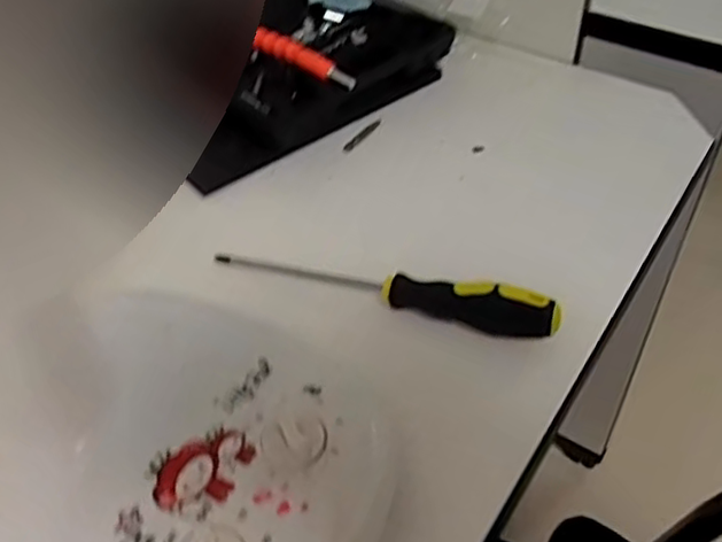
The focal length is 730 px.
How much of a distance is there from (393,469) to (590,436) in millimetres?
882

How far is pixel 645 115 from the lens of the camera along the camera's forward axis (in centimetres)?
64.6

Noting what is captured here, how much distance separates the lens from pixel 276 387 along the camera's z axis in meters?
0.367

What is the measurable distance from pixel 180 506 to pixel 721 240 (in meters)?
1.637

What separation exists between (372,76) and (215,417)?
0.345 metres

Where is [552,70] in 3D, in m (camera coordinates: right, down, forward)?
(0.178, -0.186, 0.678)

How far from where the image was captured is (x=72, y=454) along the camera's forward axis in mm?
344

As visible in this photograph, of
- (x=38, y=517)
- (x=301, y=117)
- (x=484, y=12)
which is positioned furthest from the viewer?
(x=484, y=12)

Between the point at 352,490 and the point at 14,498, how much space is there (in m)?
0.154

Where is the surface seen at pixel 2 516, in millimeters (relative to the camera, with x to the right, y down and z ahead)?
(-160, 109, 328)

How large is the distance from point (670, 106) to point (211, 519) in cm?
52.3

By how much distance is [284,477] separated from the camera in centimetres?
33.2

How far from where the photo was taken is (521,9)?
65.3cm

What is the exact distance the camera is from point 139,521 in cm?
31.7

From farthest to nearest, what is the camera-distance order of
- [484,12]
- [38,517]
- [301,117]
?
[484,12] > [301,117] > [38,517]

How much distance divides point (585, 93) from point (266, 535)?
0.506m

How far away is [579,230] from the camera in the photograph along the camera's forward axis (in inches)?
30.55

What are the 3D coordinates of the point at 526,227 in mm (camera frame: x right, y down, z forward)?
(178, -46, 784)

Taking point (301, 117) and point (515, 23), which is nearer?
point (301, 117)

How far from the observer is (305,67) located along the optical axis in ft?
1.921

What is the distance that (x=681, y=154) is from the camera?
67.1cm

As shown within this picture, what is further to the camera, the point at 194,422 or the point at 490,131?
the point at 490,131

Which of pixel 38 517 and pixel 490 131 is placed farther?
pixel 490 131
